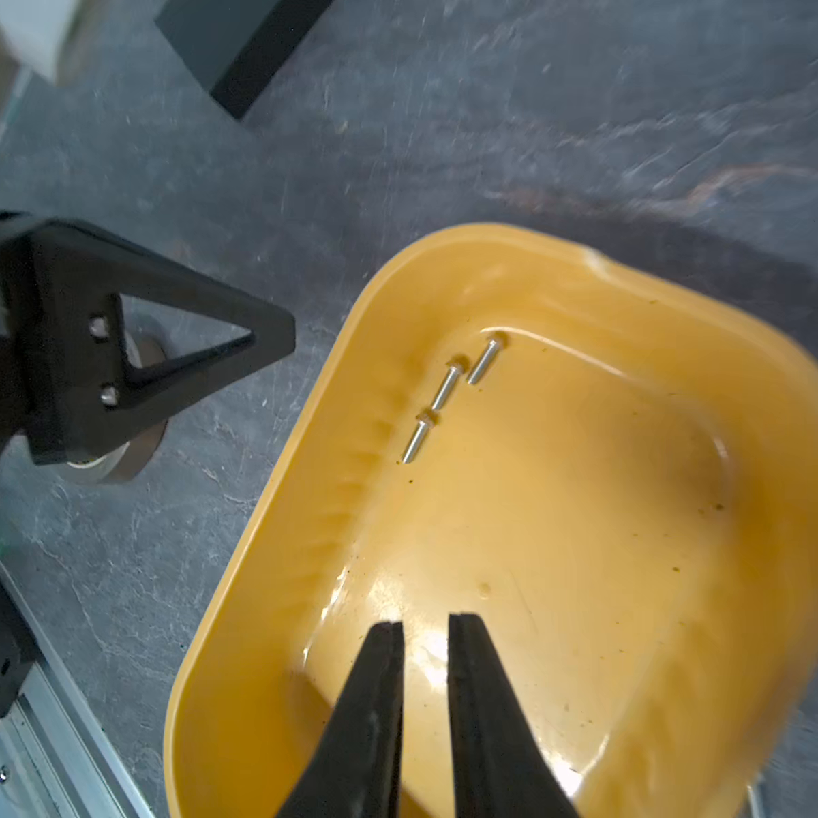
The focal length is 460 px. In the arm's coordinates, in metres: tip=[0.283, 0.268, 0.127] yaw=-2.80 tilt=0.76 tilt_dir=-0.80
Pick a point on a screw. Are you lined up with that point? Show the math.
Screw: pixel (425, 418)
Where the gripper would land if lowered vertically: (523, 579)
Offset right in the image ≈ -0.044 m
Offset up in the image ≈ 0.065 m
Image right, in the arm's axes = (cos(yaw), sin(yaw)) = (cos(-2.80), sin(-2.80)) = (-0.942, -0.335)
Image up, in the arm's axes = (-sin(yaw), cos(yaw)) = (0.335, -0.942)
Move = offset right × image right + offset up × image up = -0.044 × (-0.942, -0.335) + 0.065 × (0.335, -0.942) = (0.063, -0.046) m
Target = tip + move = (0.283, 0.268) + (0.063, -0.046) = (0.346, 0.222) m
Distance to move = √(0.063² + (-0.046)²) = 0.078 m
Lined up (within 0.02 m)? 0.078 ≥ 0.02, so no
